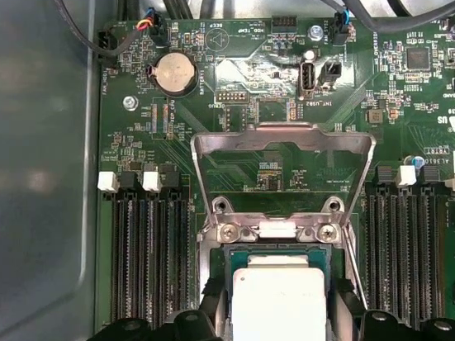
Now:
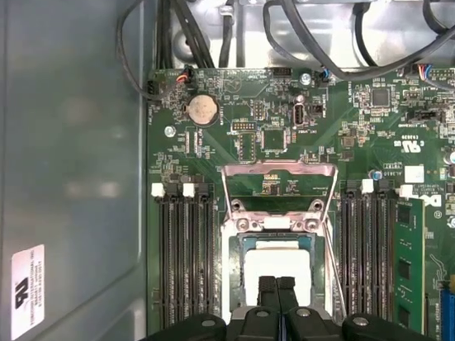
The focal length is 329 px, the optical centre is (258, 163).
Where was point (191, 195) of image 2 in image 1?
[155, 188]
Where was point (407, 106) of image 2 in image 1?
[454, 70]
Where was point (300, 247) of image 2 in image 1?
[310, 264]
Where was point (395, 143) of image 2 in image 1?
[439, 119]
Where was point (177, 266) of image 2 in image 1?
[137, 290]
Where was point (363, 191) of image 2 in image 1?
[401, 184]
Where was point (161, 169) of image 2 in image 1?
[117, 155]
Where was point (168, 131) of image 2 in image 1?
[127, 103]
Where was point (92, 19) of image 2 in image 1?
out of view
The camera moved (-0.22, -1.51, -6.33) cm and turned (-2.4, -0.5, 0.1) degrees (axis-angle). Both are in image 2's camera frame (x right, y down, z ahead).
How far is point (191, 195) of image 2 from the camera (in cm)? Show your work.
In image 1: (155, 188)
Lens distortion: small
Corrected for the turn = (155, 188) rotated by (2.4, 0.5, -0.1) degrees = (158, 174)
Parallax in x = 158 − 191 = -33 px
Pixels from centre = 158 − 258 = -100 px
Depth = (focal length × move right − pixels from centre × move ahead) / parallax = (329 × (-0.22) − (-100) × (-6.33)) / (-33) = (-72.38 − 633) / (-33) = -705.38 / (-33) = 21.4 cm
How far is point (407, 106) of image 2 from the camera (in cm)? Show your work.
In image 1: (454, 70)
Lens distortion: small
Corrected for the turn = (454, 70) rotated by (2.4, 0.5, -0.1) degrees = (460, 54)
Parallax in x = 460 − 407 = 53 px
Pixels from centre = 460 − 258 = 202 px
Depth = (focal length × move right − pixels from centre × move ahead) / parallax = (329 × (-0.22) − 202 × (-6.33)) / 53 = (-72.38 − (-1278.66)) / 53 = 1206.28 / 53 = 22.8 cm
